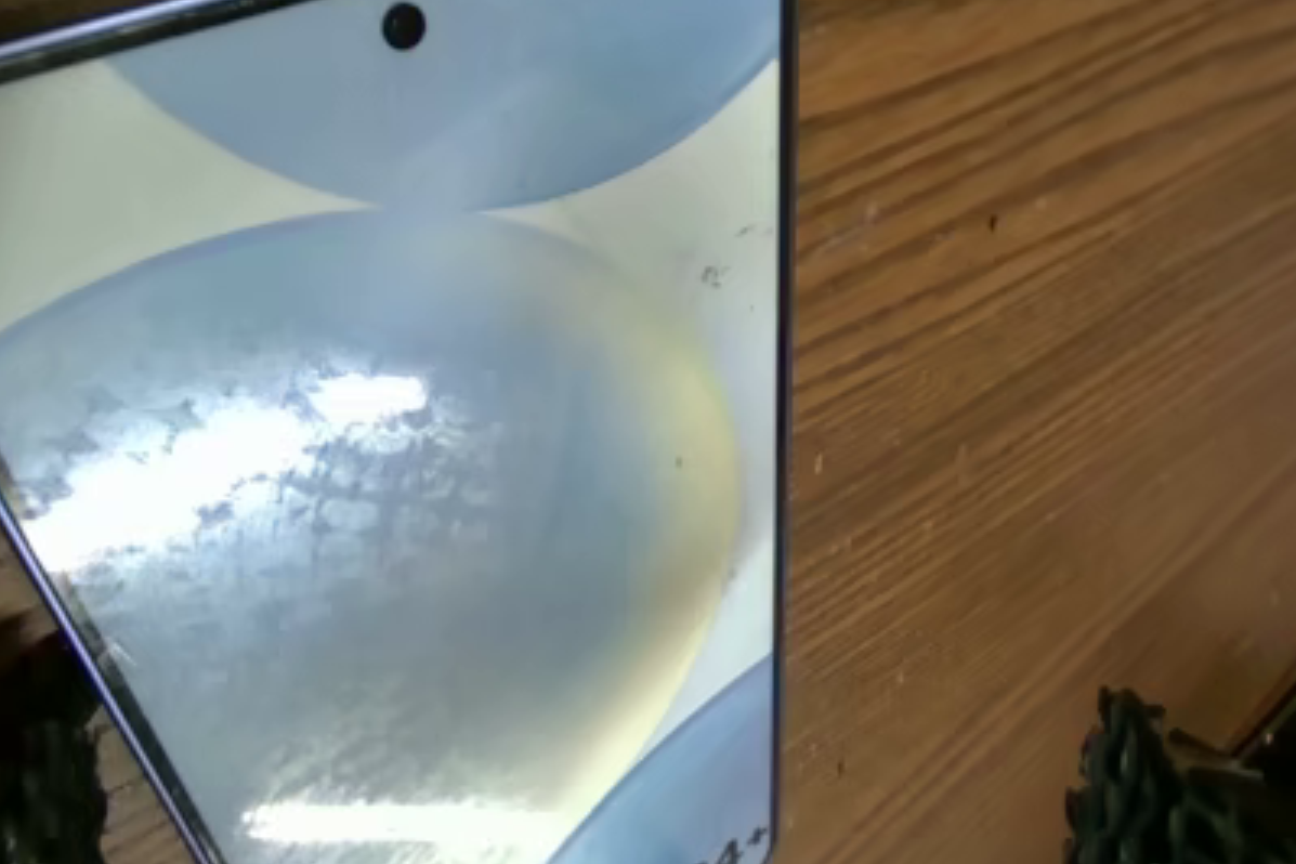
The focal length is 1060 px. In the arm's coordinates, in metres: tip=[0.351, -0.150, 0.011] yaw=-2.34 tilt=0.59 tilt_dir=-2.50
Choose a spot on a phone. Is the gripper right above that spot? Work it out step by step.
Phone: at (319, 238)
Going straight down, the gripper lands at: (471, 616)
Gap right in the picture ≈ -0.010 m
Gap up in the picture ≈ 0.045 m
Picture right, in the arm's axes = (cos(yaw), sin(yaw)) = (cos(-2.34), sin(-2.34)) = (-0.696, -0.718)
Picture up, in the arm's axes = (-sin(yaw), cos(yaw)) = (0.718, -0.696)
Move = gap right * picture right + gap up * picture up = -0.010 * (-0.696, -0.718) + 0.045 * (0.718, -0.696) = (0.039, -0.024) m
Goal = tip + move = (0.351, -0.150) + (0.039, -0.024) = (0.390, -0.174) m
Distance to move = sqrt(0.039^2 + (-0.024)^2) = 0.046 m
Lined up (within 0.02 m)? 0.046 >= 0.02, so no
